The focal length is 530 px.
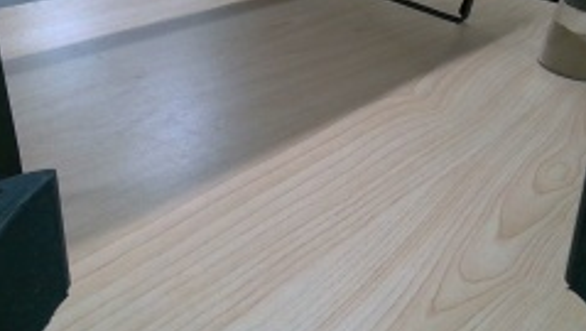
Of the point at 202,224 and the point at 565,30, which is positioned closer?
the point at 202,224

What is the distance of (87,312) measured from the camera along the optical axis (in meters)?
0.244

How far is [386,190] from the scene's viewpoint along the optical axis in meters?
0.345

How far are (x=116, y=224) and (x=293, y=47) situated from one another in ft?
0.917

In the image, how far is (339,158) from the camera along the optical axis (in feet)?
1.210

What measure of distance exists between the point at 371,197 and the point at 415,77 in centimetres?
18.8

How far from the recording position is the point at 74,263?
0.267m

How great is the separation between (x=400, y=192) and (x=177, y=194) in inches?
5.52

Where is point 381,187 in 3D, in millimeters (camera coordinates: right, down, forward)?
(56, 14, 347)

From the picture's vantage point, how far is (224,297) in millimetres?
261

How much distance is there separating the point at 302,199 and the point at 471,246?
0.100 metres

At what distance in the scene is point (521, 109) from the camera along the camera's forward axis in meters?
0.453

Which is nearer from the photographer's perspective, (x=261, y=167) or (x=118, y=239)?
(x=118, y=239)

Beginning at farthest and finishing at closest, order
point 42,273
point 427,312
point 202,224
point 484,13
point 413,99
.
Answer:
1. point 484,13
2. point 413,99
3. point 202,224
4. point 427,312
5. point 42,273

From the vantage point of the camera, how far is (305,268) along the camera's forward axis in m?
0.282

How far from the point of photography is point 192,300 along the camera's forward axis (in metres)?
0.257

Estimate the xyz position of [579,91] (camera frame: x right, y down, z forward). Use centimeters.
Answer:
(25.5, -6.6, 48.9)

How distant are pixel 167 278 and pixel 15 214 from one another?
20.1 centimetres

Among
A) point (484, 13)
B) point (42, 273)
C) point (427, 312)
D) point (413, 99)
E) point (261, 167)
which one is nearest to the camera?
point (42, 273)

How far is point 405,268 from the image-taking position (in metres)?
0.290

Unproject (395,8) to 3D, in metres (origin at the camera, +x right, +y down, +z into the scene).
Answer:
(0.120, -0.184, 0.629)

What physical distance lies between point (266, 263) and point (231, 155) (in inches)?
3.97

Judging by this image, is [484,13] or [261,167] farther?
[484,13]
